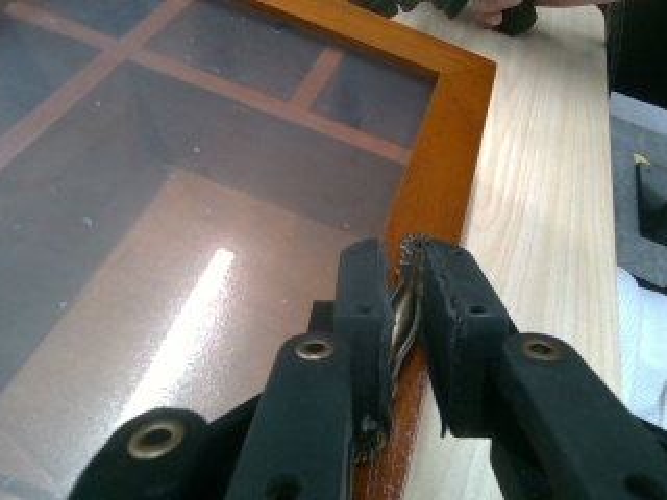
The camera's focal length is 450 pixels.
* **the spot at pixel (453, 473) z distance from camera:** 0.15 meters
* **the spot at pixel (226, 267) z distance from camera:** 0.17 meters
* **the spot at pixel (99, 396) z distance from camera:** 0.12 meters
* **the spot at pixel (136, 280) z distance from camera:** 0.16 meters
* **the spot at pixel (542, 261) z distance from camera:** 0.22 meters
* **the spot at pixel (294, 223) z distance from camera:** 0.18 meters
